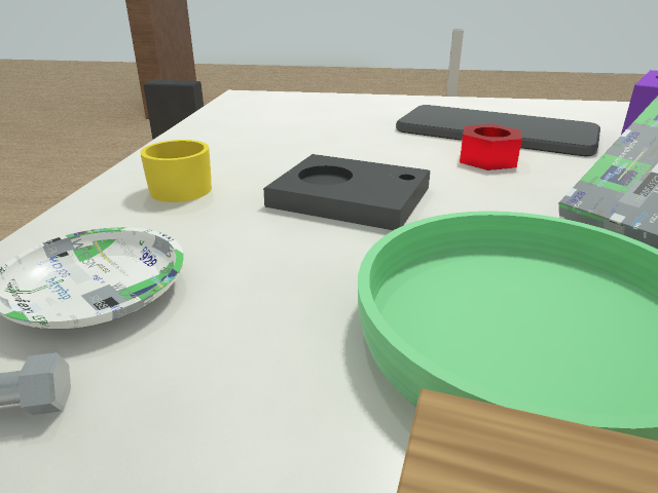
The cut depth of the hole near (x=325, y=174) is 0.2 in.
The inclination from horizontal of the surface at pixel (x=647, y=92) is 90°.
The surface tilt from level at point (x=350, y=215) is 90°.
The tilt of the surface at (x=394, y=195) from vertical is 90°.
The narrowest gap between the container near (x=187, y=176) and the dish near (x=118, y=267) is 2.2 in.
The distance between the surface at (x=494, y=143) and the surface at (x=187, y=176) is 7.7 in.
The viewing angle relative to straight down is 61°.
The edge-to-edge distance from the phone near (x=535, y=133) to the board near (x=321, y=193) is 4.2 in.
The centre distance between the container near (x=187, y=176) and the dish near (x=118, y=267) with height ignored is 4.4 in.
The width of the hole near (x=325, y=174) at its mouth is 1.3 in.
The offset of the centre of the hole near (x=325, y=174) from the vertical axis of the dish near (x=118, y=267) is 5.6 in.
